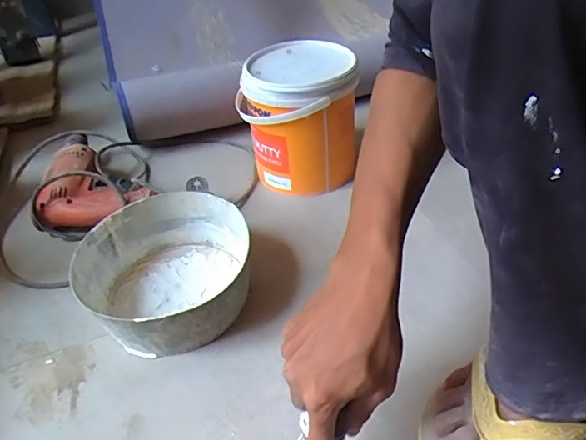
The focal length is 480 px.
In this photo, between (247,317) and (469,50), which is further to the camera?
(247,317)

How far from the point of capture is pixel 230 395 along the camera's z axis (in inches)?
17.81

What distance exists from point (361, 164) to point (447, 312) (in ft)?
0.75

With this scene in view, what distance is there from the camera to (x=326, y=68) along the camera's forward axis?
61.4cm

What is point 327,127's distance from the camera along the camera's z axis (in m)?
0.62

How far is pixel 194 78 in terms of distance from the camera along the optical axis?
2.881ft

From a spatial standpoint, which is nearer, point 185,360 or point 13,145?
point 185,360

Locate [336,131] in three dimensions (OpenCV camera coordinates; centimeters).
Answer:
(5.8, -11.9, 63.6)

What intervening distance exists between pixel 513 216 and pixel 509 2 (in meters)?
0.10

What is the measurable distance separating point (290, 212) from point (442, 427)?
0.35 metres

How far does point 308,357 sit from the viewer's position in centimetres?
32.4

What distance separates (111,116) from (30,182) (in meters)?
0.25

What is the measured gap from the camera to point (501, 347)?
30.1cm

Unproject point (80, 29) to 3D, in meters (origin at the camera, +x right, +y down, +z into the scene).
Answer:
(-0.599, -0.536, 1.339)

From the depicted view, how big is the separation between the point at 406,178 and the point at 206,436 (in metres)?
0.28

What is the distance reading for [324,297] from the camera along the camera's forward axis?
0.34 metres

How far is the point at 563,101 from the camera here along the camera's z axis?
18.6 centimetres

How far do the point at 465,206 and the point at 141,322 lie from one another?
429 mm

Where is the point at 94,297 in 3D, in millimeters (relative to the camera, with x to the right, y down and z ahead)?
(-222, 87, 532)

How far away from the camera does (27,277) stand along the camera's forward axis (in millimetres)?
590

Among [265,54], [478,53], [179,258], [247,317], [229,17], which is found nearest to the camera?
[478,53]

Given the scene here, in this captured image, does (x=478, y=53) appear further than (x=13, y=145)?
No

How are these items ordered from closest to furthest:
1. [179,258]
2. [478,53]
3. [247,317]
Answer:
[478,53], [247,317], [179,258]
